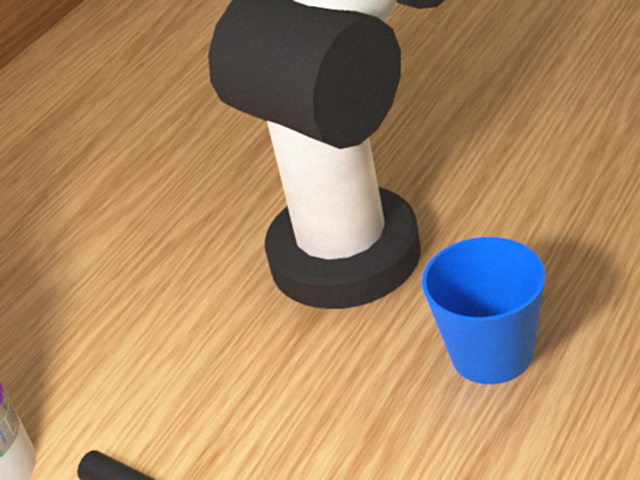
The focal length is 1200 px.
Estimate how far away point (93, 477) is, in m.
0.879
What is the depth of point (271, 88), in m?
0.880
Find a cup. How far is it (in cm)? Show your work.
Position in the image: (486, 292)
Edge pixels: (467, 239), (521, 373)
Apparent span = √((521 − 467)² + (373 − 239)²) = 144 px
Physical span ≈ 10.8 cm
Distance = focal length × physical span ÷ apparent span = 1200 × 10.8 ÷ 144 = 90.0 cm
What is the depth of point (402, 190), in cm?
110.4
